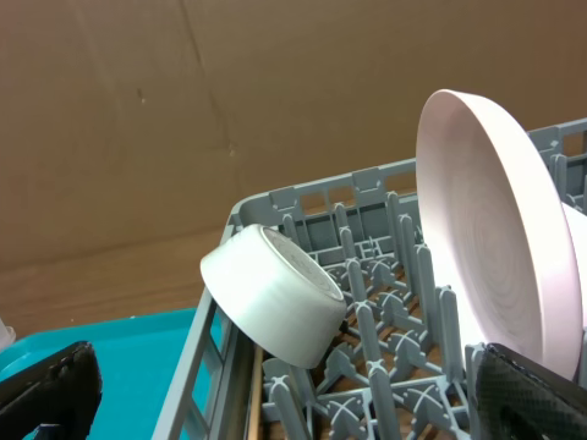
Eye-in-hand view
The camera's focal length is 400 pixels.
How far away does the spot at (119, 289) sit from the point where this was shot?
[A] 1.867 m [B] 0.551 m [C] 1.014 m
B
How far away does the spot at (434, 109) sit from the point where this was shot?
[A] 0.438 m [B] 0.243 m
B
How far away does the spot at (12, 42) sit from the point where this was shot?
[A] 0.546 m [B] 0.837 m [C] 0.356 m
A
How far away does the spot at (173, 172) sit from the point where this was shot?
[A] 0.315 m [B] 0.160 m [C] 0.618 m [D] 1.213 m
C
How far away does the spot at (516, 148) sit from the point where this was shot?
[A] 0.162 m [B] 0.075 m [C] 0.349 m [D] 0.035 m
A
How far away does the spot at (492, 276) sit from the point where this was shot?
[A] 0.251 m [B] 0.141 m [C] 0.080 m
A
